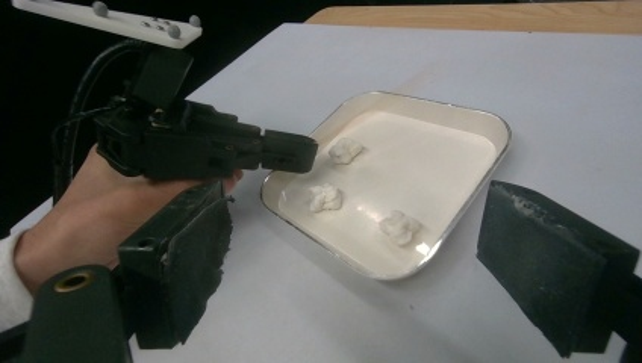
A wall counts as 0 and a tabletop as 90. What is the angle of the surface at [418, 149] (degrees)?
89

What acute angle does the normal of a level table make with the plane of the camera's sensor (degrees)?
43

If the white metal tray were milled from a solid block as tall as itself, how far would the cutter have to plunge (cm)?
1.5

